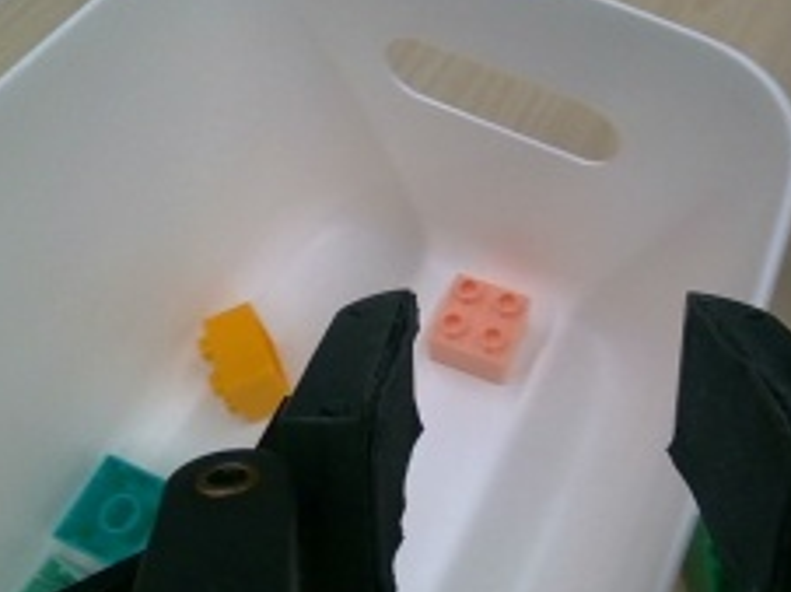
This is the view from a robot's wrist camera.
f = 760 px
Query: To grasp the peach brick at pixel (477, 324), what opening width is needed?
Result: Around 3.5 cm.
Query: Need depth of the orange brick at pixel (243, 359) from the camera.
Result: Around 27.0 cm.
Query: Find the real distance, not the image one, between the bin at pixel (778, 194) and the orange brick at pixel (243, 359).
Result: Around 18.5 cm.
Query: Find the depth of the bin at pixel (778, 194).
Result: Around 17.9 cm.
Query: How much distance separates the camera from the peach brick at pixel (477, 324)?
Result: Around 29.5 cm.
